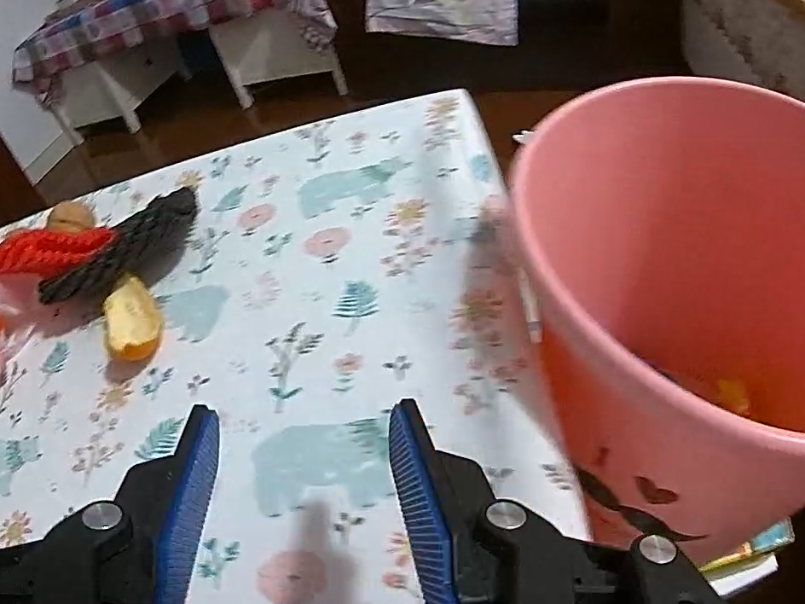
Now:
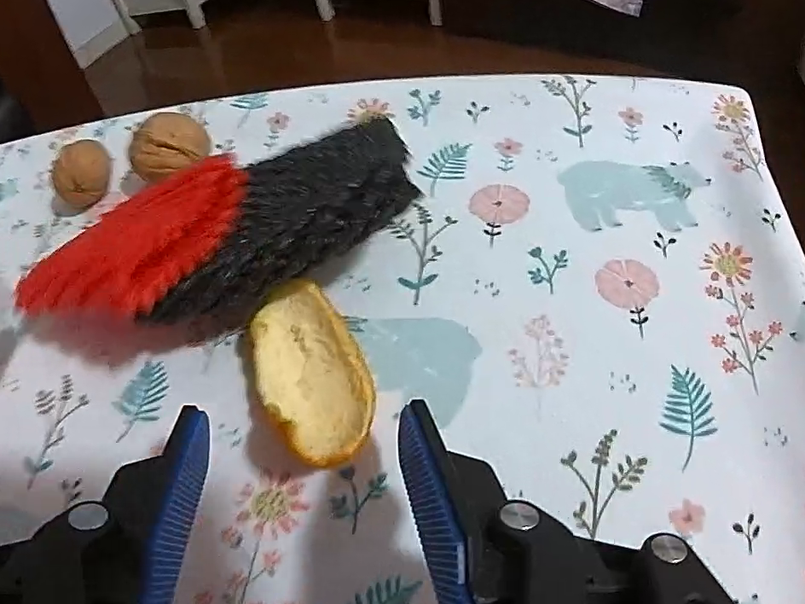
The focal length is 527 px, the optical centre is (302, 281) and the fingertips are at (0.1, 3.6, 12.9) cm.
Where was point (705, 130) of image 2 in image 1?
[416, 130]
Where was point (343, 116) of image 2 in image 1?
[173, 185]
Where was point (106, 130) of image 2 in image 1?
[35, 220]
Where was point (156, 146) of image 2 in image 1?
[59, 222]
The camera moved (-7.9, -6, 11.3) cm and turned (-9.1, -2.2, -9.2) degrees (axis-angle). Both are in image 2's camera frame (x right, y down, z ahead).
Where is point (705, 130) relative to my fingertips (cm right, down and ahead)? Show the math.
In image 1: (416, 130)
Lens distortion: too large to triangulate
Depth by eye ≈ 17.6 cm
Right of the camera ≈ 17.9 cm
Down from the camera ≈ -6.7 cm
Offset = (right, down, depth) - fingertips = (17.9, -6.7, 17.6) - (0.1, 3.6, 12.9) = (17.8, -10.3, 4.7) cm
Would closing now pinch that exact spot? no
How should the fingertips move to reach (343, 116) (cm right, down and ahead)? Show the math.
In image 1: (173, 185)
Lens distortion: small
Corrected for the turn = (173, 185) rotated by (9.1, 2.2, 9.2) degrees = (213, 78)
Disparity in x = 213 - 343 = -130 px
Pixels from centre = 213 - 302 = -89 px
Depth = (focal length × move right - pixels from centre × move ahead) / disparity = (527 × (-7.9) - (-89) × 11.3) / (-130) = (-4163.3 - (-1005.7)) / (-130) = -3157.6 / (-130) = 24.3 cm
Right of the camera ≈ 1.9 cm
Down from the camera ≈ -7.9 cm
Offset = (right, down, depth) - fingertips = (1.9, -7.9, 24.3) - (0.1, 3.6, 12.9) = (1.8, -11.5, 11.4) cm
Would closing now pinch that exact spot? no
